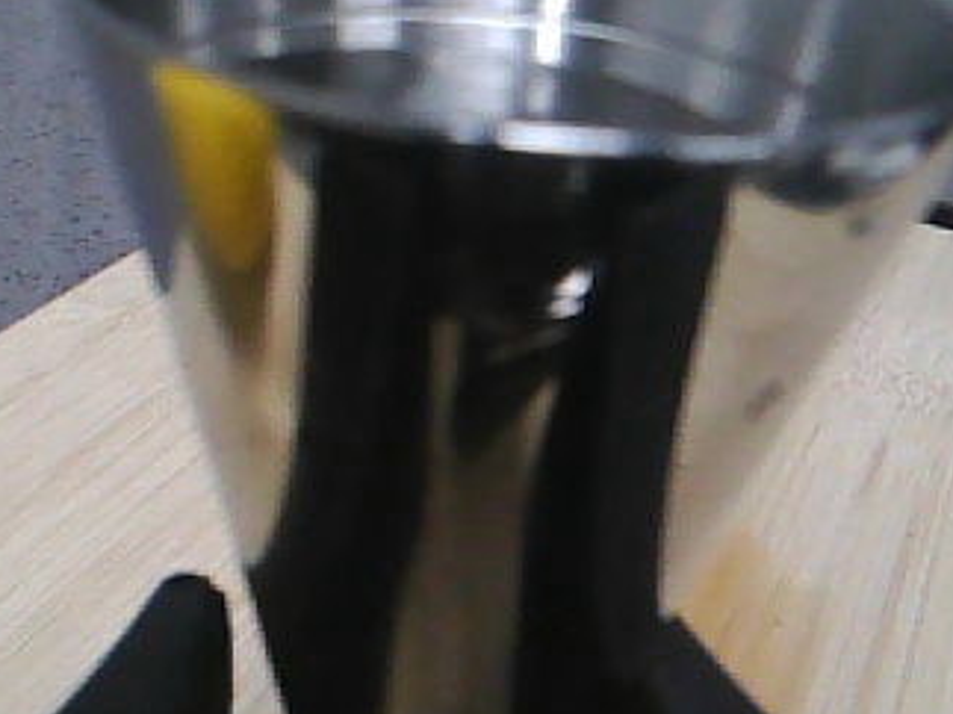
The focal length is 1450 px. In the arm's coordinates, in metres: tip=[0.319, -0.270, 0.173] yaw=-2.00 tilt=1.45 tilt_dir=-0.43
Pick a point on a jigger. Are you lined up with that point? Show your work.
Jigger: at (523, 178)
Going straight down, the gripper lands at: (407, 677)
Offset right in the image ≈ 0.002 m
Offset up in the image ≈ -0.035 m, after correcting for the viewing angle (in raw pixels, the point is above the landing spot)
Image right, in the arm's axes = (cos(yaw), sin(yaw)) = (cos(-2.00), sin(-2.00)) = (-0.416, -0.909)
Image up, in the arm's axes = (-sin(yaw), cos(yaw)) = (0.909, -0.416)
Move = offset right × image right + offset up × image up = 0.002 × (-0.416, -0.909) + (-0.035) × (0.909, -0.416) = (-0.033, 0.013) m
New position = tip + move = (0.319, -0.270) + (-0.033, 0.013) = (0.286, -0.257) m
Distance to move = √((-0.033)² + 0.013²) = 0.035 m
Lined up (within 0.02 m)? 0.035 ≥ 0.02, so no
